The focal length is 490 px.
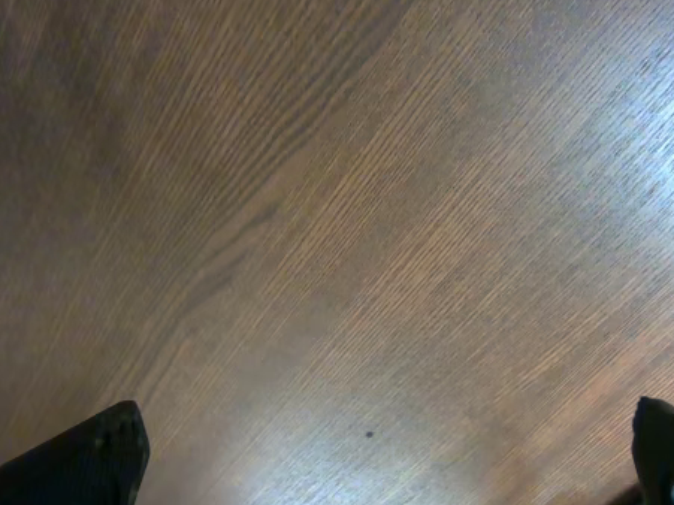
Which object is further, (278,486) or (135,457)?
(278,486)

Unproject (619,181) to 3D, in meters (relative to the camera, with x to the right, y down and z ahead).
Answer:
(0.146, -0.037, 0.238)

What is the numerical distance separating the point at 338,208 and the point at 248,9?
4.11 inches

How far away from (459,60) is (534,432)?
0.786ft

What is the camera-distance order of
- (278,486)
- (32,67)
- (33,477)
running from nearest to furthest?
(33,477) < (32,67) < (278,486)

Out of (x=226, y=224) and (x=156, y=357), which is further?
(x=156, y=357)

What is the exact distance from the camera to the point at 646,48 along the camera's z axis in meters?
0.21

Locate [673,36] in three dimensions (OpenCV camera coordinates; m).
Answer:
(0.155, -0.100, 0.208)

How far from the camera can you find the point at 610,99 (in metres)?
0.22

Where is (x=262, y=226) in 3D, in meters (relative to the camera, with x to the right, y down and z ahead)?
(-0.040, -0.014, 0.272)

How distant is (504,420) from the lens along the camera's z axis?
1.017ft

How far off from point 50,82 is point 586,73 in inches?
10.38

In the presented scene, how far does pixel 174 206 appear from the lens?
274 millimetres

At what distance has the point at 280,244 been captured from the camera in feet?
0.90

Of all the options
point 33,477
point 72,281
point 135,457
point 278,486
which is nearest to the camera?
point 33,477

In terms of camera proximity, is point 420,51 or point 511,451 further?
point 511,451

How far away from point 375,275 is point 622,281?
140 mm

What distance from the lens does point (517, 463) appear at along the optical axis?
12.77 inches

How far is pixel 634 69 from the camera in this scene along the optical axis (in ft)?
0.71

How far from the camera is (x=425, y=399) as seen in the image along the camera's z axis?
31.0cm

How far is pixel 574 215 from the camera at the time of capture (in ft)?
0.81

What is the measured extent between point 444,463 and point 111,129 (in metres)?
0.29

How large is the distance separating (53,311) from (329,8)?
244mm
